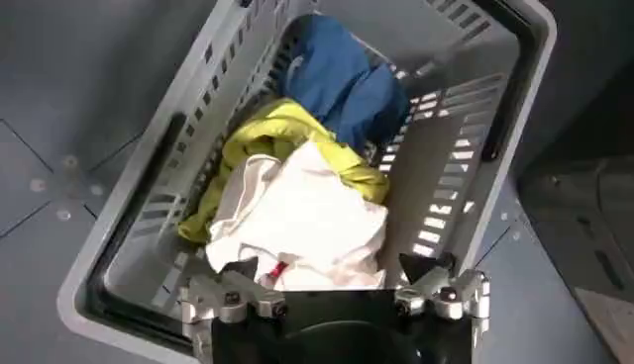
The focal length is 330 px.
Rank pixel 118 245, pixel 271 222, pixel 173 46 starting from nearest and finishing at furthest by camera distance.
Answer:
1. pixel 118 245
2. pixel 271 222
3. pixel 173 46

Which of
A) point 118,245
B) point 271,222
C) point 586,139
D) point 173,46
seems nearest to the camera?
point 118,245

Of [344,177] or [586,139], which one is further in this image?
[586,139]

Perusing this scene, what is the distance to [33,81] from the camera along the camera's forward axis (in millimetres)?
396

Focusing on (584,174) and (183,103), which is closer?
(183,103)

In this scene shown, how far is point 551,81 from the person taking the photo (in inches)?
24.42

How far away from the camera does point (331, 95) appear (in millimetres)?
442

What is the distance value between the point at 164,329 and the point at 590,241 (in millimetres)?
610

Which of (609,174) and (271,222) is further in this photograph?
(609,174)

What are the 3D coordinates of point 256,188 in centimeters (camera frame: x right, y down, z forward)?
(-6.3, 0.2, 33.5)

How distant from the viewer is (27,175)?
0.39m

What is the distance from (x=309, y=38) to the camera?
1.445ft

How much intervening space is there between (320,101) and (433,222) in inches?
8.53

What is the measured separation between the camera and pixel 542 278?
0.61 m

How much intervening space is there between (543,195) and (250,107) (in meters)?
0.50

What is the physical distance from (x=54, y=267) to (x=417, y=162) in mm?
467

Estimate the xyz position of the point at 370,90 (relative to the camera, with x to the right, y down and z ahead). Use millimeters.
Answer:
(73, -132, 451)

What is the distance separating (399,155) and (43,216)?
1.514 ft

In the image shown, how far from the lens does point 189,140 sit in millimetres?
300

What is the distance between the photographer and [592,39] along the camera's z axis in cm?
65.3

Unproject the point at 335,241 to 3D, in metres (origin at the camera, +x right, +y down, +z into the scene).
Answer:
(0.018, 0.058, 0.340)

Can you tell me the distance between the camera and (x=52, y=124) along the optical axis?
1.312 ft

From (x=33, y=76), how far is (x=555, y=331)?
920 millimetres
